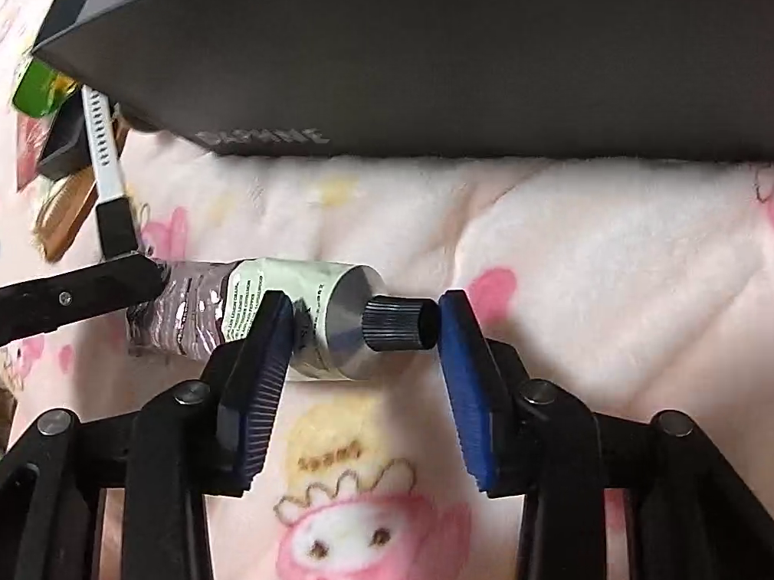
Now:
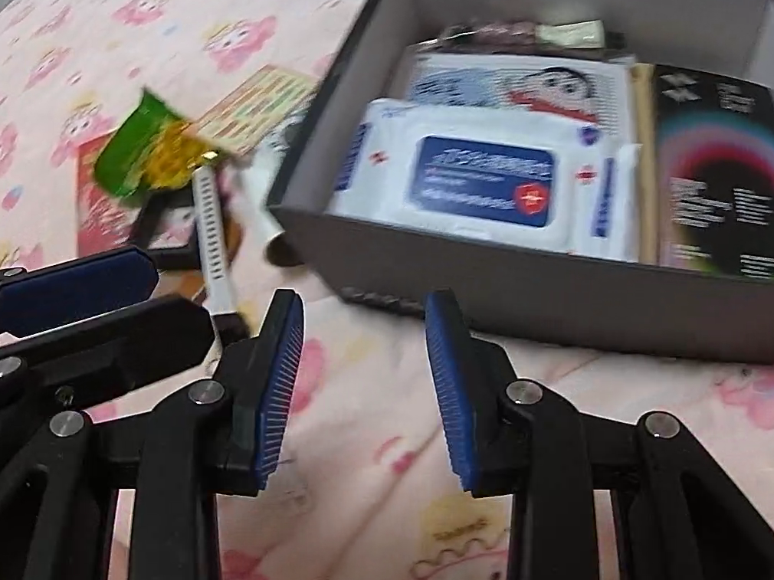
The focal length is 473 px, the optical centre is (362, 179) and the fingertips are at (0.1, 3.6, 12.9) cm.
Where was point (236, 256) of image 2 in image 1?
[125, 143]
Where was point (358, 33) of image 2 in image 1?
out of view
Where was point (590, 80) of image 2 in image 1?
out of view
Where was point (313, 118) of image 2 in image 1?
out of view
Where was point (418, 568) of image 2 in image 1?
[284, 508]
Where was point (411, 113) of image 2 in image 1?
out of view
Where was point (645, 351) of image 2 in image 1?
[625, 151]
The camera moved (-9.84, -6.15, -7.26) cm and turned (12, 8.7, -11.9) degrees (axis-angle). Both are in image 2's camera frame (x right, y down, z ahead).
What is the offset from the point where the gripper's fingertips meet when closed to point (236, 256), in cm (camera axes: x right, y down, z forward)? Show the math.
Same point in image 1: (125, 143)
Lens distortion: too large to triangulate
Depth by eye ≈ 32.3 cm
Right of the camera ≈ -8.9 cm
Down from the camera ≈ 5.4 cm
Offset = (right, down, depth) - fingertips = (-8.9, 5.4, 32.3) - (0.1, 3.6, 12.9) = (-9.0, 1.8, 19.4) cm
Would the fingertips close on that exact spot? no
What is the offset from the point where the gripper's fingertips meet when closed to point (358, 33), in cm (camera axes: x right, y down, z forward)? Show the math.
Same point in image 1: out of view, so can't triangulate
Depth by eye ≈ 28.1 cm
Right of the camera ≈ -0.3 cm
Down from the camera ≈ -9.0 cm
Offset = (right, down, depth) - fingertips = (-0.3, -9.0, 28.1) - (0.1, 3.6, 12.9) = (-0.4, -12.6, 15.2) cm
Would the fingertips close on that exact spot? no
